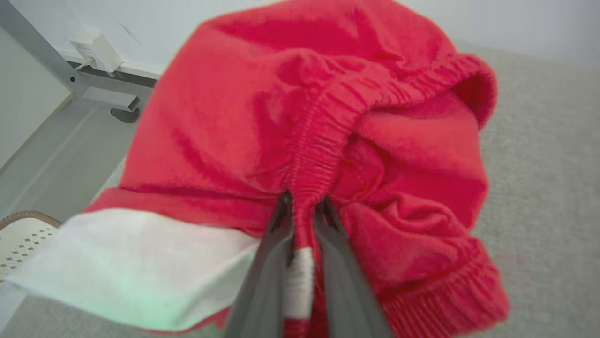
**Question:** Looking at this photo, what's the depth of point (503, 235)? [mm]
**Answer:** 88 millimetres

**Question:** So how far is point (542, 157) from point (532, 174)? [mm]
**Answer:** 14 millimetres

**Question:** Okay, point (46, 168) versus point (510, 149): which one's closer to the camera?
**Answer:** point (510, 149)

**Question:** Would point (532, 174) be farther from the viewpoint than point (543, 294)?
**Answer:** yes

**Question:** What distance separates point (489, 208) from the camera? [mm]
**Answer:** 94 millimetres

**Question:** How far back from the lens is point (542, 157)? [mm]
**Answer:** 104 millimetres

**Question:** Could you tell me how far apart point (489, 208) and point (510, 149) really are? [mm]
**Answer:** 37 millimetres

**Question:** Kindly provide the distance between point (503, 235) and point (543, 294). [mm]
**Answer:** 23 millimetres

